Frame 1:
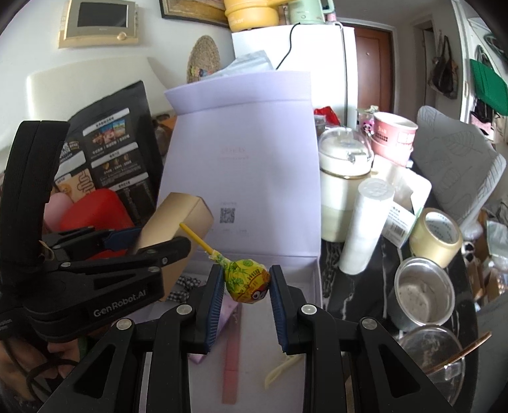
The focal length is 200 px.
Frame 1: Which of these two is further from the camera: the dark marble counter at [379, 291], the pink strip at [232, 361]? the dark marble counter
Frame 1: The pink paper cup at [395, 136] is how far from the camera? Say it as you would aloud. twenty-six centimetres
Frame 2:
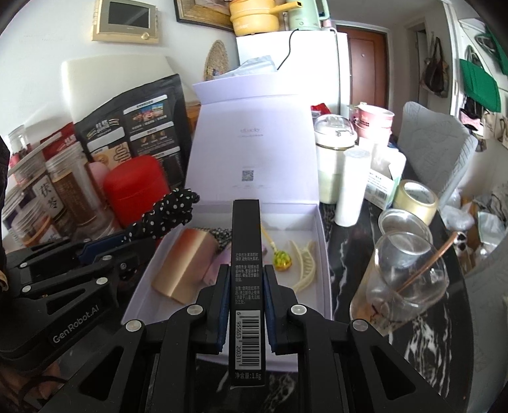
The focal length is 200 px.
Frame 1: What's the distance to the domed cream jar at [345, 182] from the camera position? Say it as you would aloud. twenty-three centimetres
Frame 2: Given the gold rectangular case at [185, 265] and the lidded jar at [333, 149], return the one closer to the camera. the gold rectangular case
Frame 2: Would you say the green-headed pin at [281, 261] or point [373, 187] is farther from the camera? point [373, 187]
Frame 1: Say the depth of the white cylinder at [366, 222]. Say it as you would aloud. twenty centimetres
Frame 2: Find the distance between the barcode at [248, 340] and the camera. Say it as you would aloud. eight centimetres
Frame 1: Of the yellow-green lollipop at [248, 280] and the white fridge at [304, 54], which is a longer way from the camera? the white fridge
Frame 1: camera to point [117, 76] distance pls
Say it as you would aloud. thirty-three centimetres
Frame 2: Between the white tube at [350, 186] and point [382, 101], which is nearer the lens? the white tube at [350, 186]
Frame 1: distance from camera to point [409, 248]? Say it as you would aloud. twenty-seven centimetres
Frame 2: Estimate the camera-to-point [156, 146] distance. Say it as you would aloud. thirty-three centimetres
